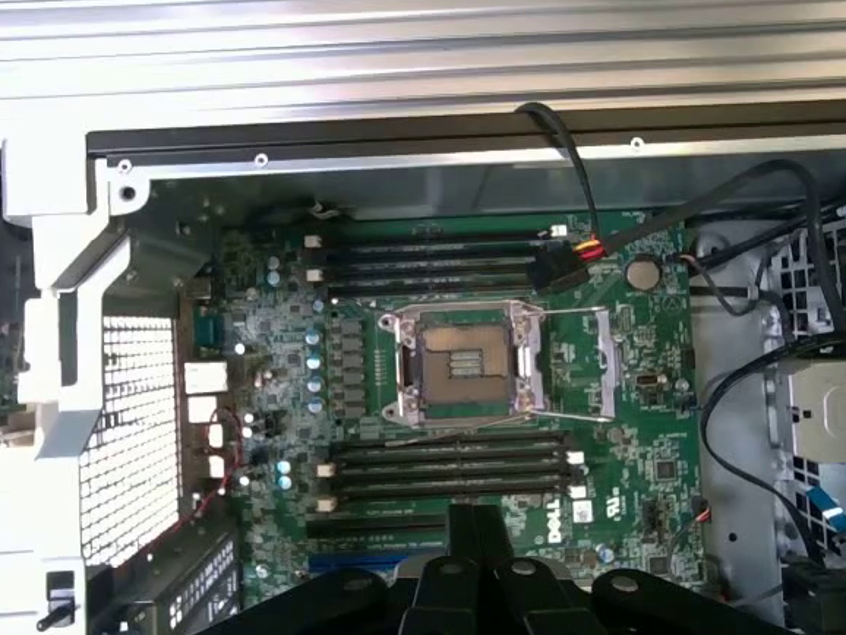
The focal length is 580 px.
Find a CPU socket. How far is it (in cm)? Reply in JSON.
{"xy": [466, 353], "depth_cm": 35.8}
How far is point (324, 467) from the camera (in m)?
0.338
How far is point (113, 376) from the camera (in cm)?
25.7
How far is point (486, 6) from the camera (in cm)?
38.8
